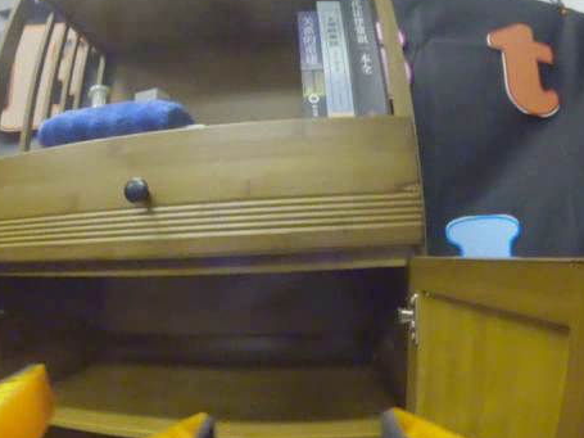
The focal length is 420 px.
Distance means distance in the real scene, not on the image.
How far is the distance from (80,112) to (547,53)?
3.594 feet

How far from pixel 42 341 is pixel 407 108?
2.049ft

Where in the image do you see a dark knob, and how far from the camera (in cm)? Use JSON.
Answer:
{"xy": [136, 192], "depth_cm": 38.4}

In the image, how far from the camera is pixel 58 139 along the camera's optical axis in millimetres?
436

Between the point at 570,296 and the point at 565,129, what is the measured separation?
2.999ft

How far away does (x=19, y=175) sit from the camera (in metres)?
0.409

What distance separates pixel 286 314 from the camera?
0.691 m

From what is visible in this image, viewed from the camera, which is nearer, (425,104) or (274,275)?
(274,275)

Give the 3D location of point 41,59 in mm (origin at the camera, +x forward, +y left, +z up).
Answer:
(545, 413, 309)

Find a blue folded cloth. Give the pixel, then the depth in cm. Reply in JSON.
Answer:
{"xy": [112, 120], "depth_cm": 43.6}

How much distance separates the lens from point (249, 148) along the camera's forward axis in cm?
40.6

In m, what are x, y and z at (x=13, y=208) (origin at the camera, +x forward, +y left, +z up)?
(0.401, 0.324, 0.020)

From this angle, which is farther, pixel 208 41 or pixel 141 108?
pixel 208 41

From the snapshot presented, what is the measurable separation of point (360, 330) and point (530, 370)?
0.514 m

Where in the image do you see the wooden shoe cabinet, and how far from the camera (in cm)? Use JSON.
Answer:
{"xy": [188, 206], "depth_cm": 39.6}

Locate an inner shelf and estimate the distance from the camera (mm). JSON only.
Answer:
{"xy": [222, 405], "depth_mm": 487}

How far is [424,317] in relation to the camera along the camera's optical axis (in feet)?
1.188

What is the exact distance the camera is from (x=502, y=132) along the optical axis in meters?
0.845

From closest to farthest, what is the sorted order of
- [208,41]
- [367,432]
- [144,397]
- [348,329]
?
1. [367,432]
2. [144,397]
3. [348,329]
4. [208,41]

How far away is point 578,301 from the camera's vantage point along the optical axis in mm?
146

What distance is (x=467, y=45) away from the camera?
34.93 inches
